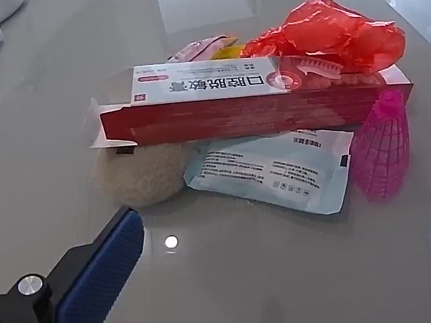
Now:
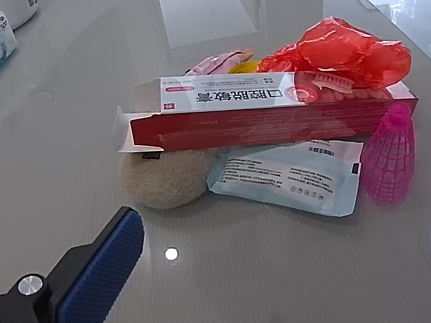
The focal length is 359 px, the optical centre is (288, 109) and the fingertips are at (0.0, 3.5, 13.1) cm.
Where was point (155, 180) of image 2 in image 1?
[129, 177]
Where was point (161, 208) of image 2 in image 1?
[138, 205]
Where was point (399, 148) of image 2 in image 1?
[392, 139]
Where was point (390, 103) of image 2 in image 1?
[381, 89]
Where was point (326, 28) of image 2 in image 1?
[311, 8]
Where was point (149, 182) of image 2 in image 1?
[121, 179]
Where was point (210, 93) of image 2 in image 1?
[185, 82]
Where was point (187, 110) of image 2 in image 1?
[159, 101]
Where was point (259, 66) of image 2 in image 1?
[243, 51]
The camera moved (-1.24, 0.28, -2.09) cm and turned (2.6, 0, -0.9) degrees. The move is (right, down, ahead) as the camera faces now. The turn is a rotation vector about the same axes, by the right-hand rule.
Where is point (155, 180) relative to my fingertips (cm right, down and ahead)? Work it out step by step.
Same point in image 1: (129, 177)
Lens distortion: too large to triangulate
Estimated depth ≈ 24.0 cm
Right of the camera ≈ -9.5 cm
Down from the camera ≈ 5.0 cm
From the fingertips = (right, down, depth) - fingertips = (-9.5, 5.0, 24.0) - (0.0, 3.5, 13.1) = (-9.5, 1.5, 10.9) cm
Is that point where the fingertips would close? no
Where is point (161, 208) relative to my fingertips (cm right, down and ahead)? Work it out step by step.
Same point in image 1: (138, 205)
Lens distortion: too large to triangulate
Estimated depth ≈ 24.8 cm
Right of the camera ≈ -9.5 cm
Down from the camera ≈ 7.3 cm
From the fingertips = (right, down, depth) - fingertips = (-9.5, 7.3, 24.8) - (0.0, 3.5, 13.1) = (-9.5, 3.8, 11.7) cm
Is that point where the fingertips would close? no
